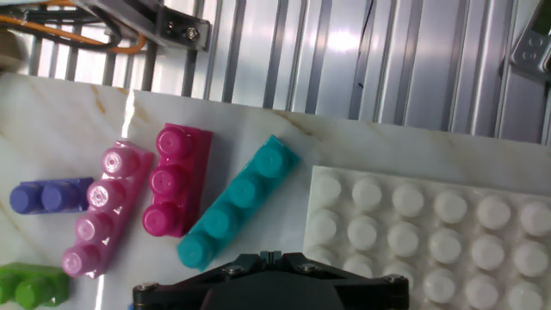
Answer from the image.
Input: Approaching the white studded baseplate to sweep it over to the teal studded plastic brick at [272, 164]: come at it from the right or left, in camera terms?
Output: right
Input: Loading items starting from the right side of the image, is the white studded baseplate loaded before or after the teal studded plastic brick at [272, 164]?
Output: before
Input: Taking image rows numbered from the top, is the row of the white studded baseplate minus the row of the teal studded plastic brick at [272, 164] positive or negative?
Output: positive
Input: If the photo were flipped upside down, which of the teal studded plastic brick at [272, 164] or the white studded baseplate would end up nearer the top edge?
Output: the white studded baseplate
